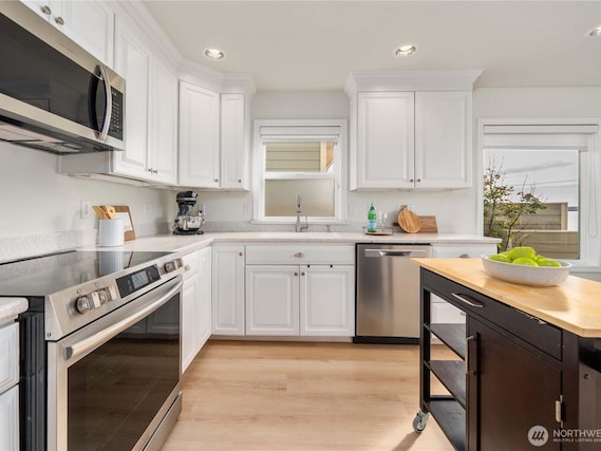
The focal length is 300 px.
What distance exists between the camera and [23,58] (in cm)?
97

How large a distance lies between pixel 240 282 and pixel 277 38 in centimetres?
190

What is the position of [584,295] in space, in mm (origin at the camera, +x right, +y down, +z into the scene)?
(857, 211, 959)

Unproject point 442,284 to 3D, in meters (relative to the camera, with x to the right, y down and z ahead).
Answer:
(0.64, 0.27, 1.41)

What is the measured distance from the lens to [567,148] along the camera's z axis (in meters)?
3.22

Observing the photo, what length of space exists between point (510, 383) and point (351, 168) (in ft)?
7.70

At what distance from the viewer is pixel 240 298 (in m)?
2.52

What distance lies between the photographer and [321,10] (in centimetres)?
193

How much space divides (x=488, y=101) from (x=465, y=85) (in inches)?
21.0

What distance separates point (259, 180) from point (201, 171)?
691mm

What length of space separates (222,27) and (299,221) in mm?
1762

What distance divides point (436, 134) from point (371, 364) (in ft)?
6.82

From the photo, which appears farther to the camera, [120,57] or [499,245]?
[499,245]

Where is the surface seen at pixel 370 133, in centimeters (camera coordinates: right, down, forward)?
(64, -85, 285)

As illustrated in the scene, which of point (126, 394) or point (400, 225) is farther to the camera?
point (400, 225)

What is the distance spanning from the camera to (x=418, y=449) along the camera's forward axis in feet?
4.85

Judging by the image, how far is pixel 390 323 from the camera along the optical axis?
256 centimetres

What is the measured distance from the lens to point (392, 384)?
2.01m

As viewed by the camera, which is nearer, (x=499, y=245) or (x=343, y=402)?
(x=343, y=402)

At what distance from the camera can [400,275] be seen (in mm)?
2536

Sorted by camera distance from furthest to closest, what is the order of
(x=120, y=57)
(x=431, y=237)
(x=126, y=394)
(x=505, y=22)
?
1. (x=431, y=237)
2. (x=505, y=22)
3. (x=120, y=57)
4. (x=126, y=394)

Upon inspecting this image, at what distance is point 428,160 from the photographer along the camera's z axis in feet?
9.35

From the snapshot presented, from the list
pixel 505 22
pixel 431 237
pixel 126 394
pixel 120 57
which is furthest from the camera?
pixel 431 237
